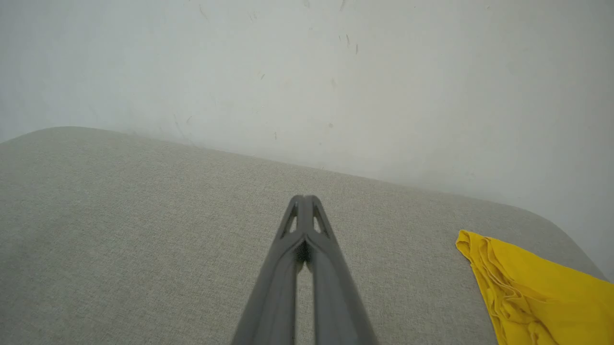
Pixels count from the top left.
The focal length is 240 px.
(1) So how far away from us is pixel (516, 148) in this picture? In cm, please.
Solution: 44.9 cm.
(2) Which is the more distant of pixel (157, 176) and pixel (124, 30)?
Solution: Pixel (124, 30).
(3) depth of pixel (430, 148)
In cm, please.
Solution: 49.1 cm.
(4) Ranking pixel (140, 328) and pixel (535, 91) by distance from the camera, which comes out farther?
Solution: Pixel (535, 91).
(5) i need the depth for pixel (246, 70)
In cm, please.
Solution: 48.9 cm.
